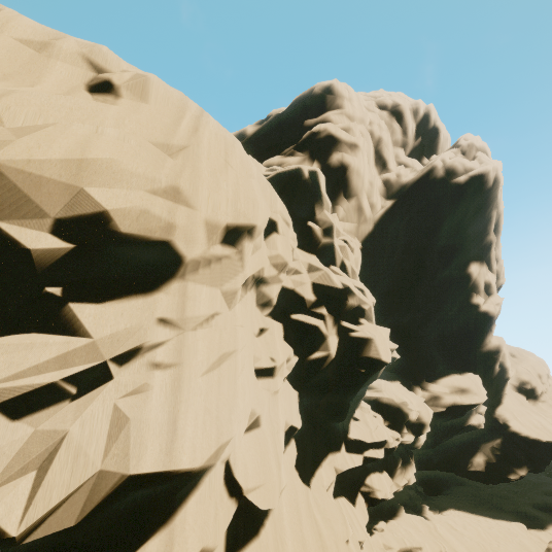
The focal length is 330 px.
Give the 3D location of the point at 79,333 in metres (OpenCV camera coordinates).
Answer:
(-2.88, 0.83, 5.11)

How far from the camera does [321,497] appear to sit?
12.3m

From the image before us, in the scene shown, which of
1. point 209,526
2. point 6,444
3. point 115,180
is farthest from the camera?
point 209,526

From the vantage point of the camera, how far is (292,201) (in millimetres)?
15677

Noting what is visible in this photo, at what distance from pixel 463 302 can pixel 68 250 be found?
3245cm

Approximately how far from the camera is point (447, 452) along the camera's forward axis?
3216cm

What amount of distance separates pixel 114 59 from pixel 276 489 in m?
12.0

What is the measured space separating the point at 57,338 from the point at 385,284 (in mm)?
26179

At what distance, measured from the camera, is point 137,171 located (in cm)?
578

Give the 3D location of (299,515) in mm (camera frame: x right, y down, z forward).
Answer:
(753, 7308, 10447)

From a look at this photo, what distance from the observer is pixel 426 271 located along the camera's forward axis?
92.0 ft

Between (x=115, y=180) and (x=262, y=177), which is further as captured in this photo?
(x=262, y=177)

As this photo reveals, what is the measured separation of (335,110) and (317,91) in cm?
250

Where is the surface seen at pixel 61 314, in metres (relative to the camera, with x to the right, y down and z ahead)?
(-3.17, 0.56, 5.13)

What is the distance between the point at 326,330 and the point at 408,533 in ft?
50.2

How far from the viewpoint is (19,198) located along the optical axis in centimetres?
459

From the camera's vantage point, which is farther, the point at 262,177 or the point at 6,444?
the point at 262,177

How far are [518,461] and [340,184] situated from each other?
28851 mm

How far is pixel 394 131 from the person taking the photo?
2856 centimetres

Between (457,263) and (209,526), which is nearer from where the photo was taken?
(209,526)

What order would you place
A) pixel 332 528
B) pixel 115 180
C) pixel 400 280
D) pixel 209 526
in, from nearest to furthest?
pixel 115 180
pixel 209 526
pixel 332 528
pixel 400 280

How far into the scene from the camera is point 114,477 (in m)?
4.98

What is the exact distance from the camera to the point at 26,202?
4.65 metres
